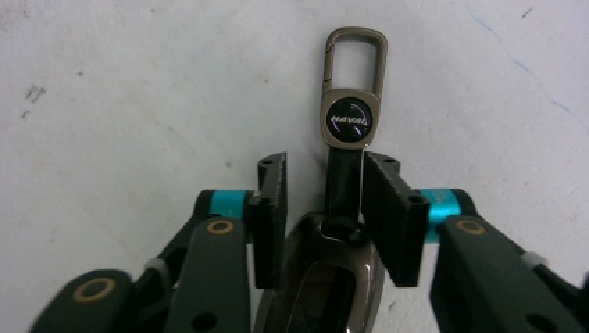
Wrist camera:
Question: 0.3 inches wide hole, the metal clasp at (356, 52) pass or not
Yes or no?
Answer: No

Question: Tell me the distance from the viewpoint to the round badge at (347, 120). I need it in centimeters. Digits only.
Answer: 9.3

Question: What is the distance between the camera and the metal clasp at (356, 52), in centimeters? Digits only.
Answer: 10.8

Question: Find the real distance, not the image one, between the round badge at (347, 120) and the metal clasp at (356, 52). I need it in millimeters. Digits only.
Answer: 31

